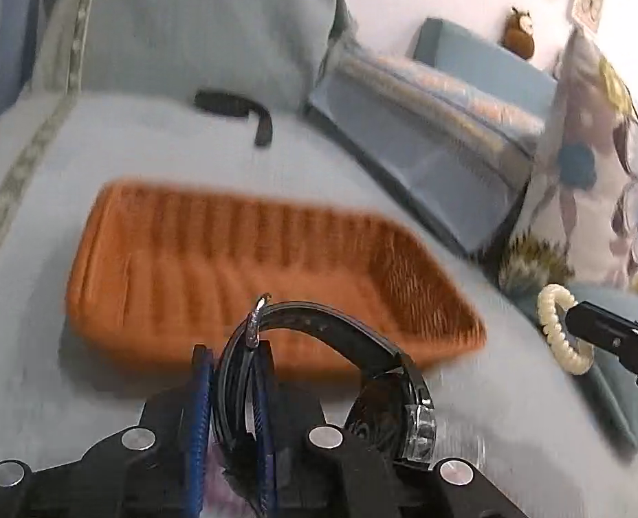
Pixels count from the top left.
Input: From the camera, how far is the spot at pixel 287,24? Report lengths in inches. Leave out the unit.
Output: 40
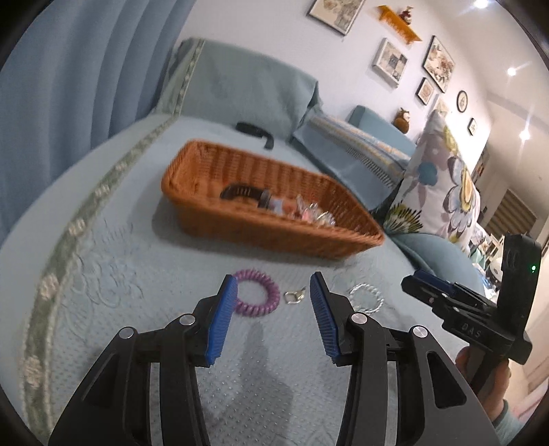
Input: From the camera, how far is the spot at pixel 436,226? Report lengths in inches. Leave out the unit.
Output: 18
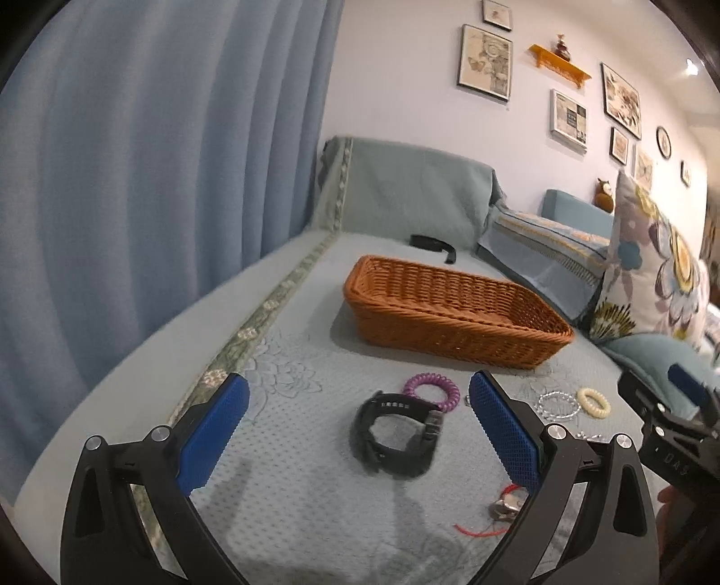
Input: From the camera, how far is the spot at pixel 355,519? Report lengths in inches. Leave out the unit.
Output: 5
